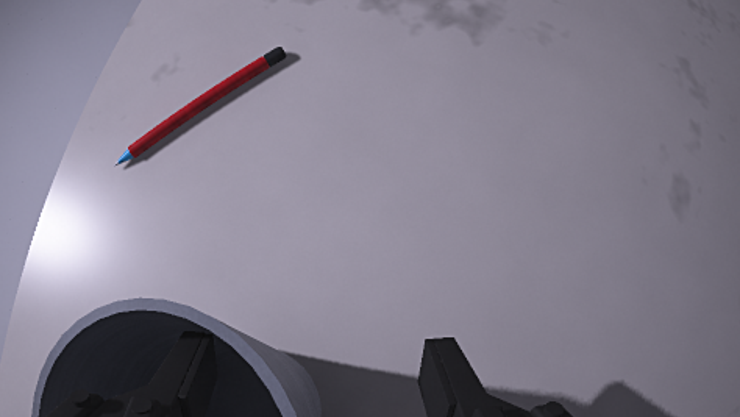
what's the in-plane offset to the pen seen at (202,103) from the tool tip's line
Roughly is fine.
Answer: Getting the TCP in line with the pen seen at (202,103) takes 63 mm to the left and 63 mm up.
what's the in-plane offset to the spot at (423,0) from the tool tip's line
Roughly is fine.
Answer: Getting the TCP in line with the spot at (423,0) takes 58 mm to the right and 123 mm up.
what's the in-plane offset to the spot at (725,13) from the tool tip's line
Roughly is fine.
Answer: Getting the TCP in line with the spot at (725,13) takes 292 mm to the right and 161 mm up.
If the end effector travels 200 mm straight along where it's pointed, does it stop short of the pen seen at (202,103)? (yes/no)
Answer: No
What is the remaining forward travel for the fingers to reach the spot at (725,13)? Roughly is fine.
Answer: The remaining forward travel before the fingers are even with the spot at (725,13) is 137 mm.
